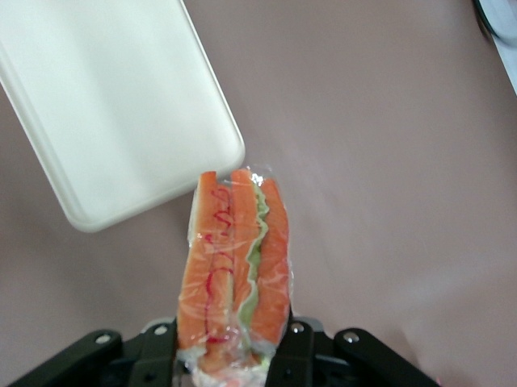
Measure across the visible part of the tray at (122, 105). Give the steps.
True span: about 26.8 cm
Opposite edges: (23, 127), (203, 48)
Span in the image = sqrt((203 - 23)^2 + (127 - 48)^2) = 197 px
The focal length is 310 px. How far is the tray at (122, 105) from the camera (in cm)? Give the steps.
Distance = focal length * true span / span in the image = 310 * 26.8 / 197 = 42.2 cm
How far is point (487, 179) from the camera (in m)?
0.44
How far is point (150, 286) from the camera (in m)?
0.45
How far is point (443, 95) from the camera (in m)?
0.43
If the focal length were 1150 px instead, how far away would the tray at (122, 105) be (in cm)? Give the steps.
Distance = focal length * true span / span in the image = 1150 * 26.8 / 197 = 156.4 cm
